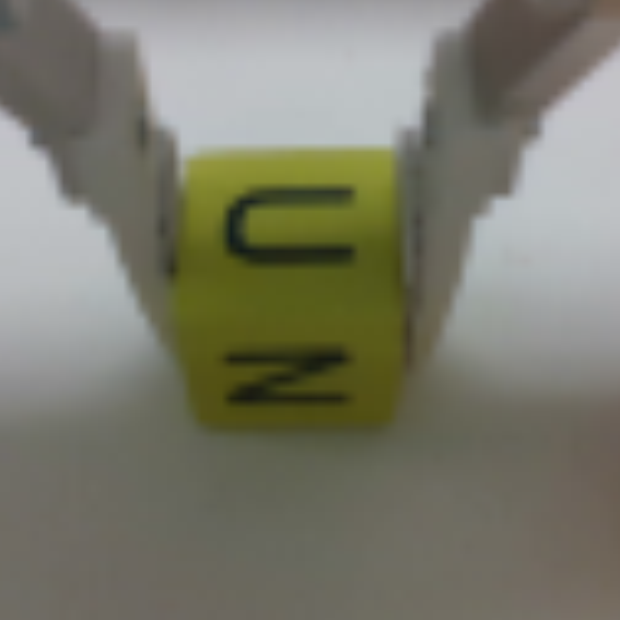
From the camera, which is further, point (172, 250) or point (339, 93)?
point (339, 93)

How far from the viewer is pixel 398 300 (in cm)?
16.2

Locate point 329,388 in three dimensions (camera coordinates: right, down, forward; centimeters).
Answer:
(0.4, 1.4, 18.5)

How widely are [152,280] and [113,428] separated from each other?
0.087 ft

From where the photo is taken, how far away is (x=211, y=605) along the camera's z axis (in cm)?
15.9

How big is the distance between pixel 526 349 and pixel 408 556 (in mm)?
45

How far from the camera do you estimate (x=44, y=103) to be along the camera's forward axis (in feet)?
0.437

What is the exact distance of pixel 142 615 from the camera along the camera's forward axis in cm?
15.9

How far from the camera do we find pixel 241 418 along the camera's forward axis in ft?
0.566

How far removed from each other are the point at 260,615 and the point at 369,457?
0.031 m

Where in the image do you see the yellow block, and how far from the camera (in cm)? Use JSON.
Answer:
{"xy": [280, 300], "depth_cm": 16.2}

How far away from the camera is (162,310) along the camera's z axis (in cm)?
17.9

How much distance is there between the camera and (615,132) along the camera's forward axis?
21.4 centimetres

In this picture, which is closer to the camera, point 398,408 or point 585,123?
point 398,408

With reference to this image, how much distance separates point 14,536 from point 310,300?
0.060 metres

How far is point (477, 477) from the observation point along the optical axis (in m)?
0.169

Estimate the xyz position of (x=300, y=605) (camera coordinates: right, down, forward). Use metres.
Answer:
(-0.001, 0.045, 0.158)

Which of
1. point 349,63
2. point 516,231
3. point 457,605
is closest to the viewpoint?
point 457,605
